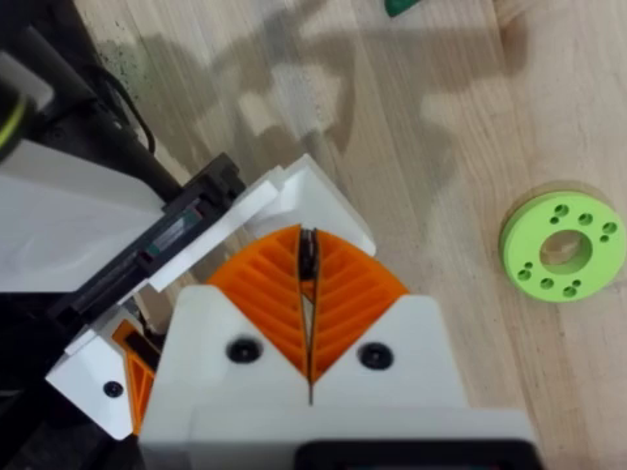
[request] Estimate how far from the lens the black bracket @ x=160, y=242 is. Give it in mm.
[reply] 208 mm
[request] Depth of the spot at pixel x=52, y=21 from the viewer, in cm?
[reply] 33.9 cm
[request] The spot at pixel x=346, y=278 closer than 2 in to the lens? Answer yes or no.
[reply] No
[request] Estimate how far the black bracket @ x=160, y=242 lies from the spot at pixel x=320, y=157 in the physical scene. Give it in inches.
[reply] 7.4 in
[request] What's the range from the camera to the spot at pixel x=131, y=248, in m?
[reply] 0.208 m
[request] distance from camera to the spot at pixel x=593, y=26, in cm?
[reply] 31.9 cm
